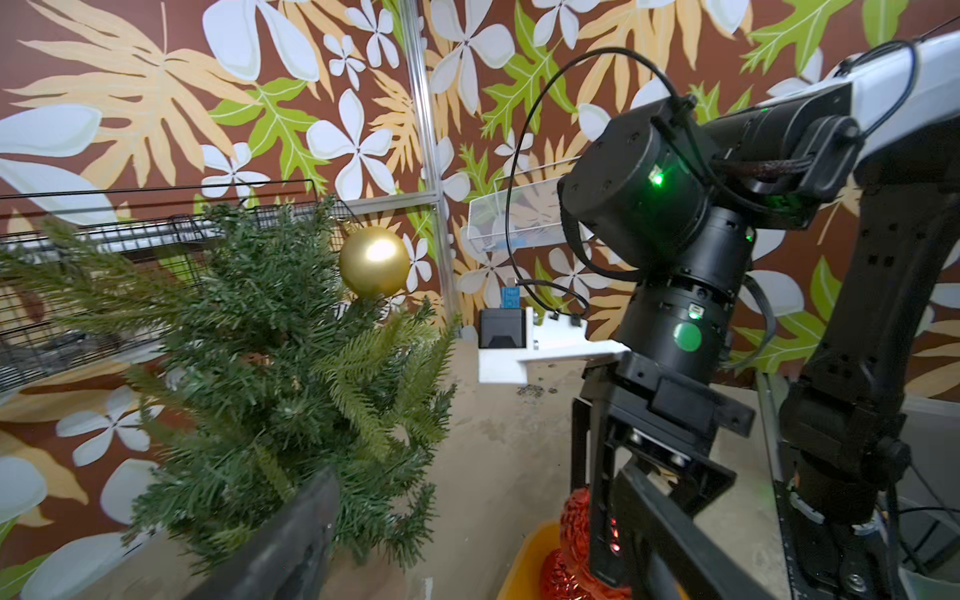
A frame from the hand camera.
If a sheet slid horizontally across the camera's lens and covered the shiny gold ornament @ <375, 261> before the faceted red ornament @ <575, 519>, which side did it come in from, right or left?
left
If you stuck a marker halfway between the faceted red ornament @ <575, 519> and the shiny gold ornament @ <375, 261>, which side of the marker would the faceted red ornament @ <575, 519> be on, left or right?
right
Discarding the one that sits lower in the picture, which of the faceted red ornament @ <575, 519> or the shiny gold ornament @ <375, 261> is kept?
the shiny gold ornament
